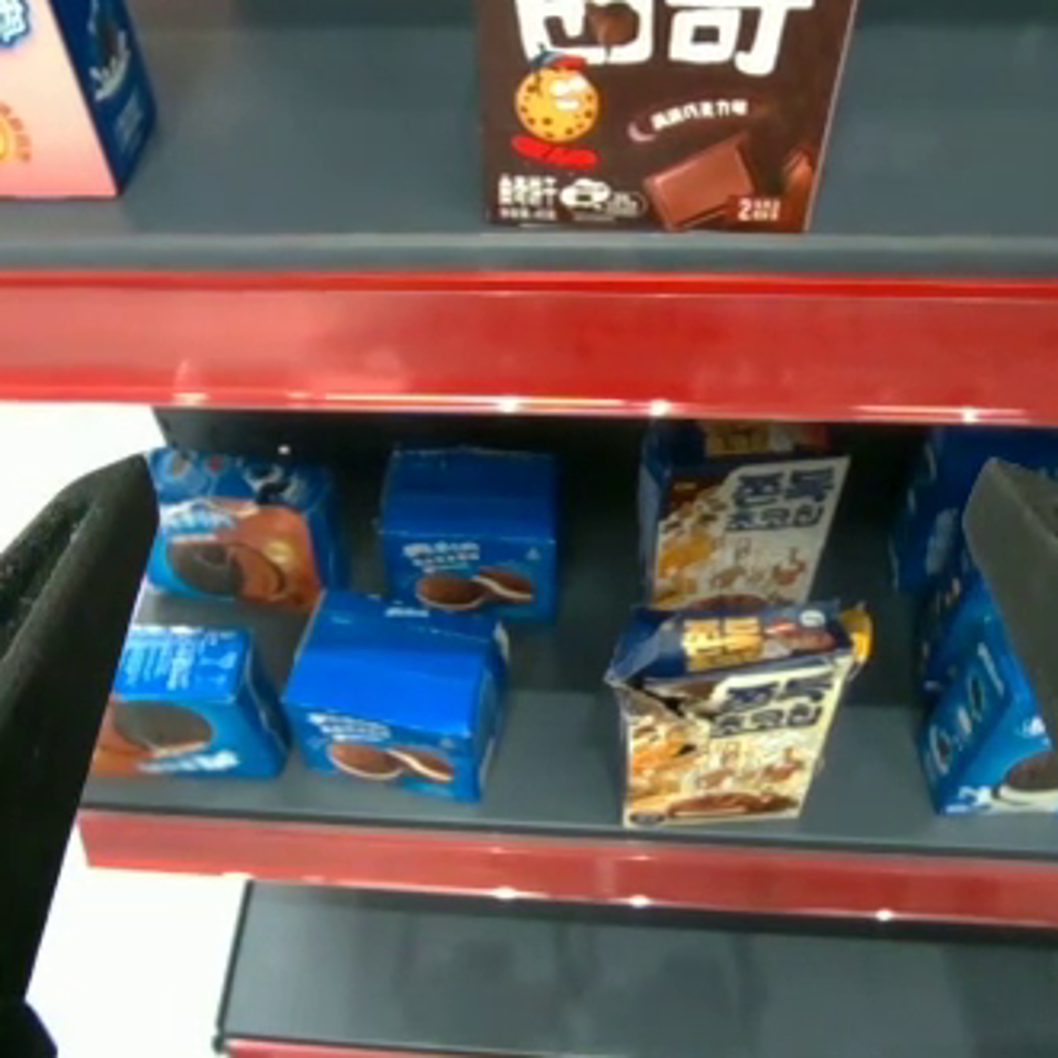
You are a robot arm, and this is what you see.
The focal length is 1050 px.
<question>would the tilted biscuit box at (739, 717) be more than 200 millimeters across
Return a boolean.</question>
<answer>False</answer>
